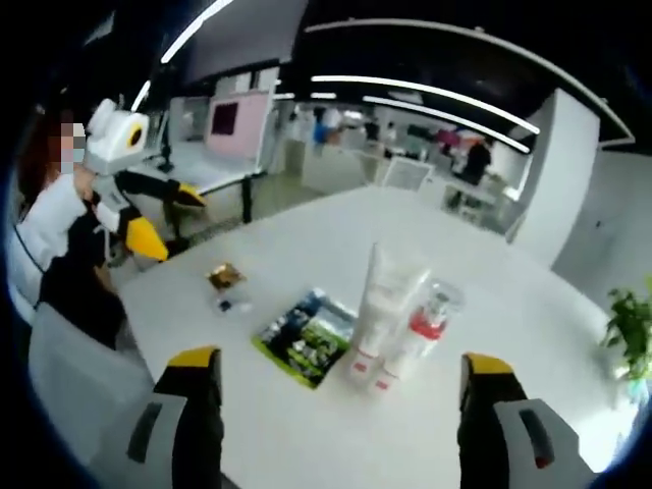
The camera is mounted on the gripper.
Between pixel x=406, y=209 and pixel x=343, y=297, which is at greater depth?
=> pixel x=406, y=209
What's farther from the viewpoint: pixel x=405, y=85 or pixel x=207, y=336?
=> pixel x=405, y=85
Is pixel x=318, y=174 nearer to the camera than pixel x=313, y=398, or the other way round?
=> pixel x=313, y=398
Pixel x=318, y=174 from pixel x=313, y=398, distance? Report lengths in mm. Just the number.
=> 2821
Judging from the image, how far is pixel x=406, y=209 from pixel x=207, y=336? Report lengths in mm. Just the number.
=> 861
